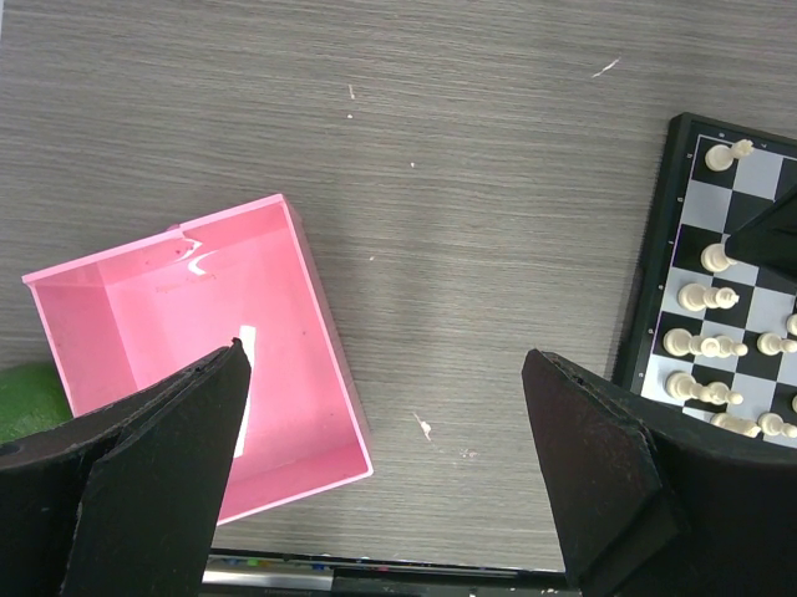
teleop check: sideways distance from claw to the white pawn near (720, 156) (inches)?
right 9.0 inches

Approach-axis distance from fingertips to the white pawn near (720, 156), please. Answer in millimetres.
210 millimetres

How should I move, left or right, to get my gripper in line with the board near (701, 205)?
right

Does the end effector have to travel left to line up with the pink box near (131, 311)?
yes

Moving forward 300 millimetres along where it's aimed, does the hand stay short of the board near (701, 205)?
no

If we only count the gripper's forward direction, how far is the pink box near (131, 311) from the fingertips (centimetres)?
13.1 centimetres

